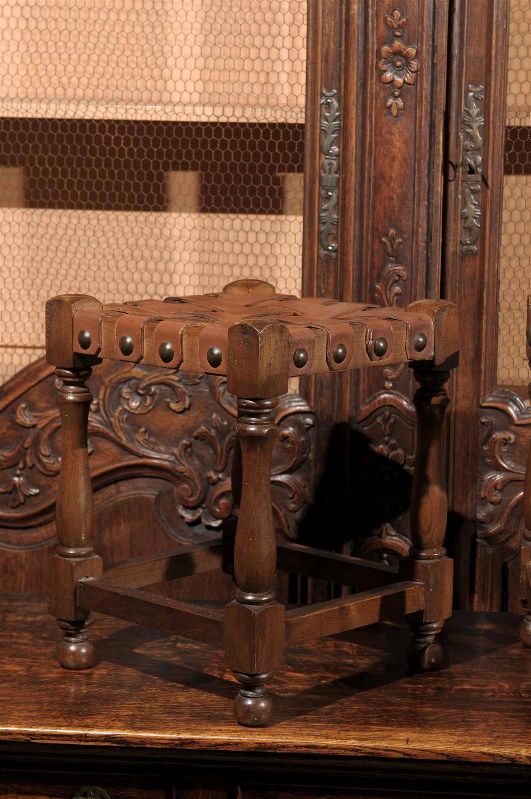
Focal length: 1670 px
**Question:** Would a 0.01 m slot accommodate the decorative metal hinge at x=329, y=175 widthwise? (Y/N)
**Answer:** N

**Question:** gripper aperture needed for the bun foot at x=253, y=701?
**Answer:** 0.04 m

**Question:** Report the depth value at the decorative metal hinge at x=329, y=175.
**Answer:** 2.21 m

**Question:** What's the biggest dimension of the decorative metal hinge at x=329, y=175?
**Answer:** 0.22 m

